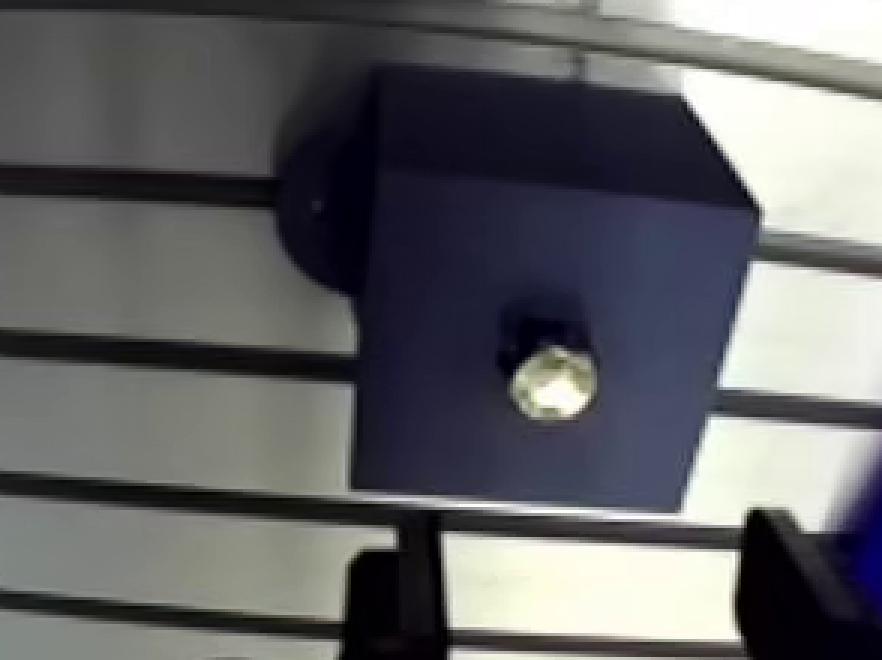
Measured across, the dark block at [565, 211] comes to 7.3 cm.
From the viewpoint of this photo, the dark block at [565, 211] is 21.0 cm away.
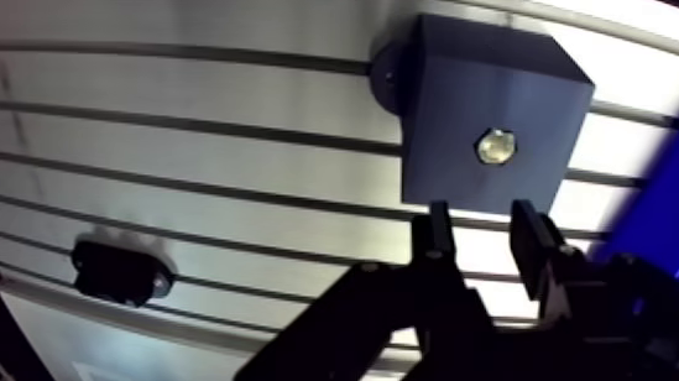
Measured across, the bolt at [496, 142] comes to 1.7 cm.
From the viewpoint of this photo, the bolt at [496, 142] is 20.3 cm away.
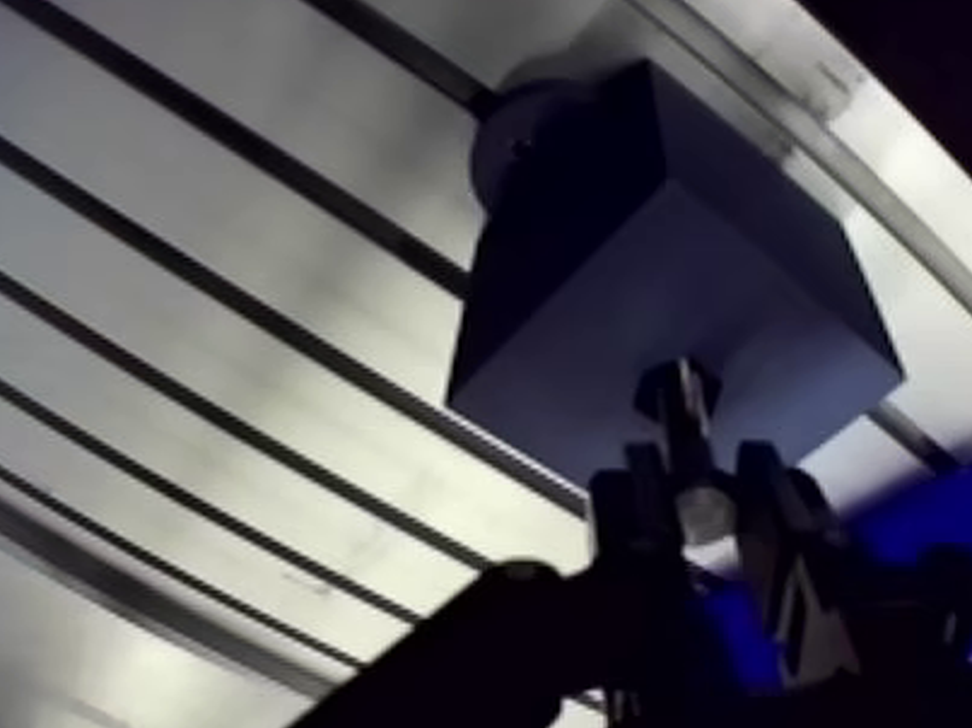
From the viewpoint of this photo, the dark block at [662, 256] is 17.9 cm away.
